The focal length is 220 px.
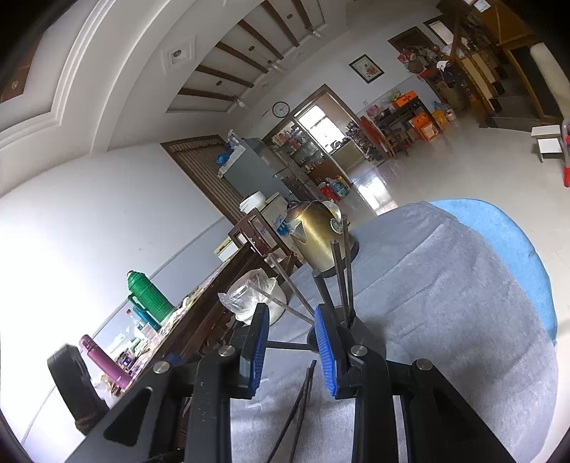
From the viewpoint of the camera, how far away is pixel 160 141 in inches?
99.93

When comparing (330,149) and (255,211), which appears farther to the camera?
(330,149)

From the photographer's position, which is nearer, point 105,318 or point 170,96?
point 105,318

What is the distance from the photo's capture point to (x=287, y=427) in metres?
0.28

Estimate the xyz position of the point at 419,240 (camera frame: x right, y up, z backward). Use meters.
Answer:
(0.300, 0.026, -0.436)

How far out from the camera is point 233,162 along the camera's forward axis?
2.98m

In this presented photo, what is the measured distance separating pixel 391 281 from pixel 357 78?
474.7 centimetres

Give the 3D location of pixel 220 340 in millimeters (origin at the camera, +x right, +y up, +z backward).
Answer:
(-257, -341, -763)

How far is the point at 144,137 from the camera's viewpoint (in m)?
2.17

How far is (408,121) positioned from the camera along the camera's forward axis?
10.379ft

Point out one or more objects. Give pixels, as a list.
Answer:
- cup (315, 336)

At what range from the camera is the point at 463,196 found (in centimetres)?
128.2

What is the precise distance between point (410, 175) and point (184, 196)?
2.89m

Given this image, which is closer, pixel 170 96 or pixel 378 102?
pixel 170 96

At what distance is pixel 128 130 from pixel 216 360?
2960mm

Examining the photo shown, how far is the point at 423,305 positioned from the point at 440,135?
3879mm

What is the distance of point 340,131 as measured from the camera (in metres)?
4.19

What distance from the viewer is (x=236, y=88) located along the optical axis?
2.97 meters
